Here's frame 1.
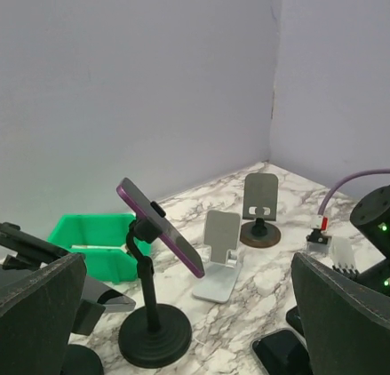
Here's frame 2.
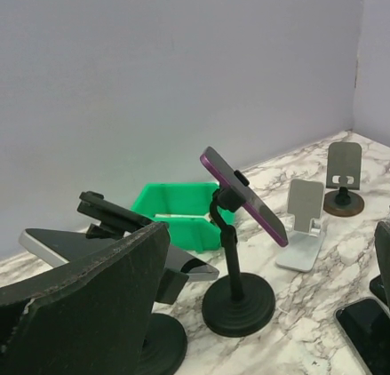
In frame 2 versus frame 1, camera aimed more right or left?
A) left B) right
A
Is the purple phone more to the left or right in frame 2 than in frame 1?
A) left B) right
B
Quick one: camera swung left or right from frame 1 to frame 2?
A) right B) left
B
